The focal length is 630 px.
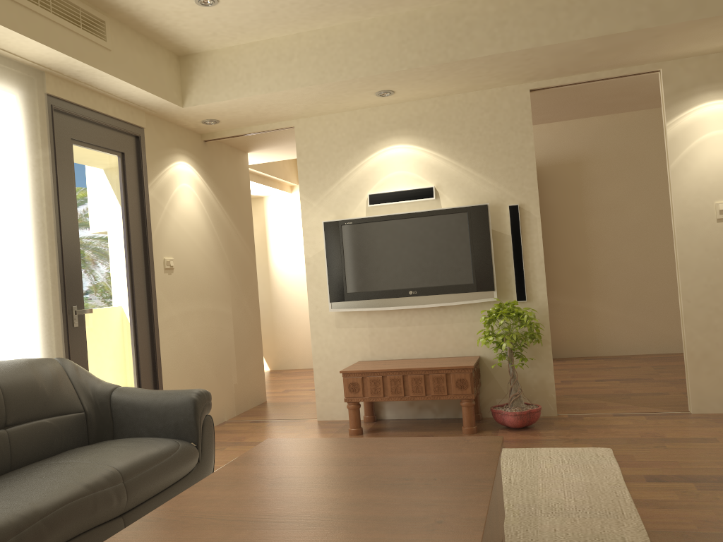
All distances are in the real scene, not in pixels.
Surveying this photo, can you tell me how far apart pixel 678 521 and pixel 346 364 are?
2.99 metres

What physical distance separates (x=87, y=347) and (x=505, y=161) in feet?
10.9

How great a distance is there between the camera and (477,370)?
4.78 metres

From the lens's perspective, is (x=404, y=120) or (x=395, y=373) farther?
(x=404, y=120)

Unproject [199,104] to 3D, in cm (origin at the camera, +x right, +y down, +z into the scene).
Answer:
(-124, -127, 478)

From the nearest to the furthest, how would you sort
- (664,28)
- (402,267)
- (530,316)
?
(664,28), (530,316), (402,267)

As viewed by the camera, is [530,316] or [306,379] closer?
[530,316]

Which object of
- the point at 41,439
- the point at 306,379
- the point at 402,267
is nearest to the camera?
the point at 41,439

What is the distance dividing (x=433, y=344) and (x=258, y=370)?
2129mm

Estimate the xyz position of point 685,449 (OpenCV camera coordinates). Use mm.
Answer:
(1937, 1069, 3738)

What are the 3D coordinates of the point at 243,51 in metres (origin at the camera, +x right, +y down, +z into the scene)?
(-0.88, -1.64, 4.68)

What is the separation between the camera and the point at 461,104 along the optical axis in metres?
5.03

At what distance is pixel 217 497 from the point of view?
81.3 inches

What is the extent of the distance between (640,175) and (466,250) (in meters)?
3.92

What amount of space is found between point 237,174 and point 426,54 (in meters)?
2.67

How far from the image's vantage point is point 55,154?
3887mm

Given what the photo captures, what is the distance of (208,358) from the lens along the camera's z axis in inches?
215

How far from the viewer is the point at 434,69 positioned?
4.39 meters

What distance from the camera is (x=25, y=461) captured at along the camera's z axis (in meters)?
2.90

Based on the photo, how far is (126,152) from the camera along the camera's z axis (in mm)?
4616

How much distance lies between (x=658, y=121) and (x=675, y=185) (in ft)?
11.4

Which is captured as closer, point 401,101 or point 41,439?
point 41,439

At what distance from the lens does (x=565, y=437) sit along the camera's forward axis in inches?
166
